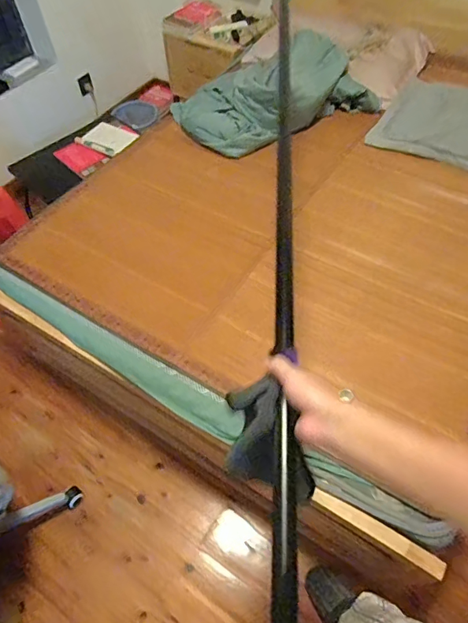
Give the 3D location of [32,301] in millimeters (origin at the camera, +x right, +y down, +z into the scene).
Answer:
(-591, -28, 1303)

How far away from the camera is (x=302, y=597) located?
1253mm

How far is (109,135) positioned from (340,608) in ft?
6.531

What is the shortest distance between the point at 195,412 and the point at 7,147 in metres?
1.756

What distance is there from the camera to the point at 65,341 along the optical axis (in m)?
1.263

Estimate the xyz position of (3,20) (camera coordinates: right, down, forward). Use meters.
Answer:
(-1.003, -1.266, 1.936)

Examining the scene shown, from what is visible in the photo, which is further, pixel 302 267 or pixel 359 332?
pixel 302 267

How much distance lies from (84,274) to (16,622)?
97.8cm

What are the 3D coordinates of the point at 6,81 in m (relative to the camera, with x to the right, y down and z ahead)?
(-1.042, -1.058, 2.043)

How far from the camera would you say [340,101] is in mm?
1837

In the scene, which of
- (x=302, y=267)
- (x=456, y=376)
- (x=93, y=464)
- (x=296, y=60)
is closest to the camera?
(x=456, y=376)

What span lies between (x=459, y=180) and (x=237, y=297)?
91.4 cm

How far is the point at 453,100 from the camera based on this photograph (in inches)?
62.66

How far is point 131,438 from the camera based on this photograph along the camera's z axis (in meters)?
1.521

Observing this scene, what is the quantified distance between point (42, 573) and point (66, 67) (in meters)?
2.165

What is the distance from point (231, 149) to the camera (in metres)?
1.620

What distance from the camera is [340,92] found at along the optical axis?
1829 millimetres

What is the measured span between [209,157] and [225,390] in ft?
3.017

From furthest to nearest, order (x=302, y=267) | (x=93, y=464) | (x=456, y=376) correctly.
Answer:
(x=93, y=464) > (x=302, y=267) > (x=456, y=376)

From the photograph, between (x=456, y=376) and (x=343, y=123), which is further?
(x=343, y=123)

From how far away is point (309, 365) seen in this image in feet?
3.848

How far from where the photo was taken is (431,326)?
1232mm
